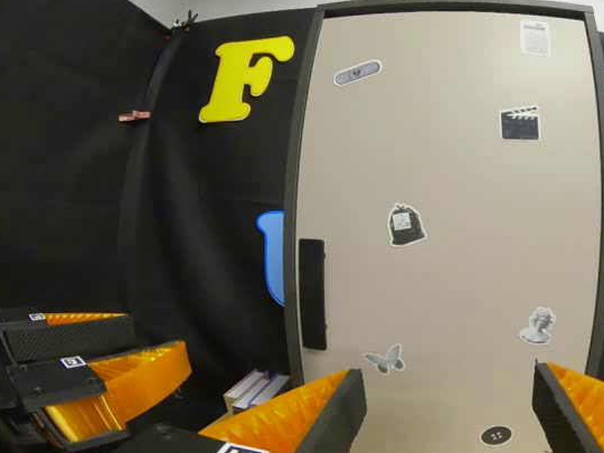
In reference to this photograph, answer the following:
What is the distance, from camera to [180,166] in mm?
995

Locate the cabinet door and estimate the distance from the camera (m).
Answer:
[450,245], 0.348 m

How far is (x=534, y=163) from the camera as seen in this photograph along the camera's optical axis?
30.5 centimetres

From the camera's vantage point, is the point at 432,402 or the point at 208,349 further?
the point at 208,349

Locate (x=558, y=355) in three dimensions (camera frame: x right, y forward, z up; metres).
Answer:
(0.266, 0.296, -0.173)

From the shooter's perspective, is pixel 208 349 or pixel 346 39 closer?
pixel 346 39

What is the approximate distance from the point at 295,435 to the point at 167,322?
1.008m

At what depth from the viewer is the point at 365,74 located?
0.392 m

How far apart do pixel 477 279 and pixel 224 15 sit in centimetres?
128.8

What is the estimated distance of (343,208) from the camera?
403 millimetres

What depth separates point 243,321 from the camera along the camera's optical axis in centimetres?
91.8

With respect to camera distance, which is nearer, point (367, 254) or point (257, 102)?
point (367, 254)

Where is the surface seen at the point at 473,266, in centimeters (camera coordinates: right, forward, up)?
(17.6, 33.8, -5.0)

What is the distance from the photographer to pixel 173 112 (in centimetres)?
102.1

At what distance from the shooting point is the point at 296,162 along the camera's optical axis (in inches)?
17.02

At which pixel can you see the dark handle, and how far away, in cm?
(312,293), 41.9 cm

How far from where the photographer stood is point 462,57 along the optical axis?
0.337m

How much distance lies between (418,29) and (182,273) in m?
0.880

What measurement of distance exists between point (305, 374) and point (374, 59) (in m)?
0.457
